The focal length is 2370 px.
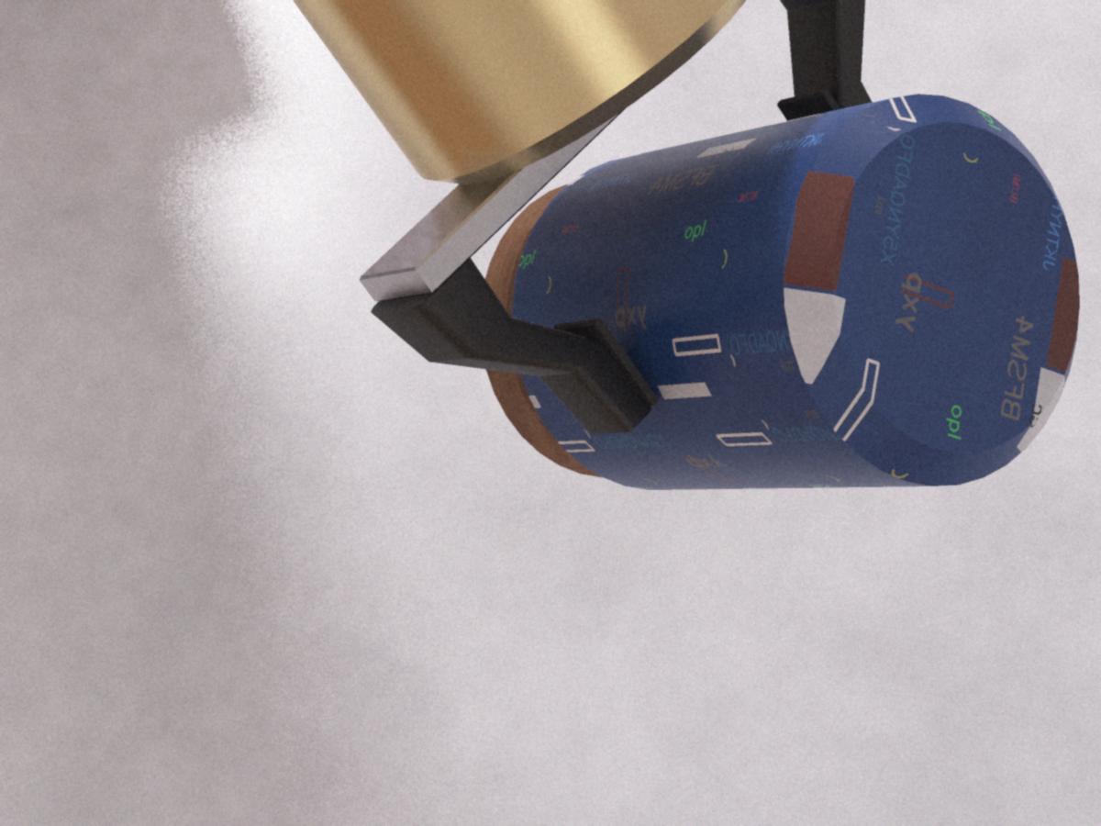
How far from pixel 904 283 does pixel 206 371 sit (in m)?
0.323

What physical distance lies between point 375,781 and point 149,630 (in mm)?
78

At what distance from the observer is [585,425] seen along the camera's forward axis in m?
0.460

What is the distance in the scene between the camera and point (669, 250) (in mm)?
446

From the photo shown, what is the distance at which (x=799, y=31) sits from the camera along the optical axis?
0.491 metres

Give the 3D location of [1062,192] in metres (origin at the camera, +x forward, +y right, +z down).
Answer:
(0.733, 0.158, -0.068)

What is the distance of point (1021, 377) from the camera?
43.7 centimetres

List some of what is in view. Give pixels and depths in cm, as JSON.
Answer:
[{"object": "jar", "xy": [807, 302], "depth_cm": 41.4}]

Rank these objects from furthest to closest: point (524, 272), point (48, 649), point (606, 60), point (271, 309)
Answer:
point (271, 309) → point (48, 649) → point (524, 272) → point (606, 60)

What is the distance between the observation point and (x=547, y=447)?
51.0cm

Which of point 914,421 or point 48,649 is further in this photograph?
point 48,649

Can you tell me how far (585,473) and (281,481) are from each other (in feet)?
0.605

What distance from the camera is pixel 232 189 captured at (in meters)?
0.734

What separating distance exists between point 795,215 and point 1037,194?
0.175 ft

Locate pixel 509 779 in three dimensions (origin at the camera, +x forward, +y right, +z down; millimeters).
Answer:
(635, -11, 98)

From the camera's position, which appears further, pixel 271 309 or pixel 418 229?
pixel 271 309

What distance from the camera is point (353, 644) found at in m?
0.655

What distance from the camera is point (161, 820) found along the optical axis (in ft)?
2.064
